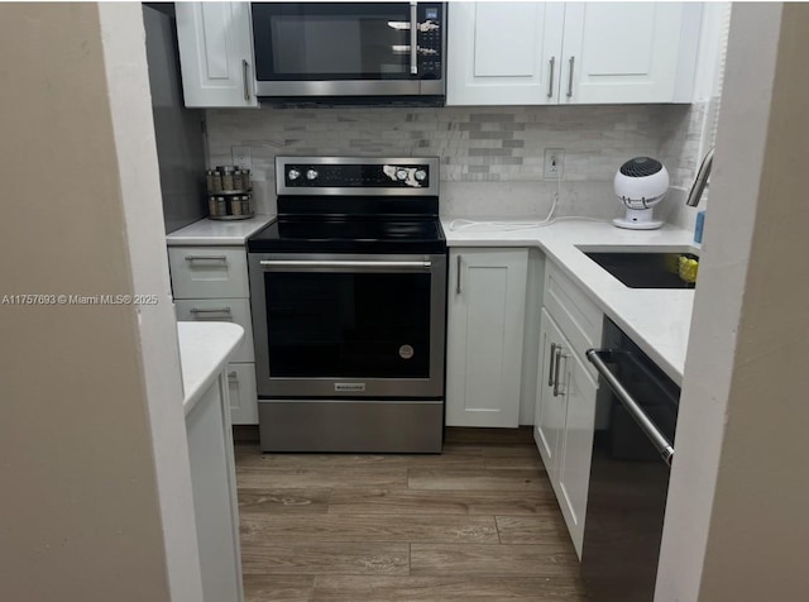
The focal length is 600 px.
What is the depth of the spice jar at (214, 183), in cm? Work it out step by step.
Endpoints: (213, 168), (215, 193)
Actual size ≈ 11.0 cm
Apparent size = sqrt((215 - 213)^2 + (193 - 168)^2) = 25 px
Depth = focal length * actual size / apparent size = 600 * 11.0 / 25 = 264.0 cm
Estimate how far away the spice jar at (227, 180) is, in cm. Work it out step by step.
Endpoints: (226, 165), (226, 191)
Actual size ≈ 11.3 cm
Apparent size = 191 - 165 = 26 px
Depth = focal length * actual size / apparent size = 600 * 11.3 / 26 = 260.8 cm
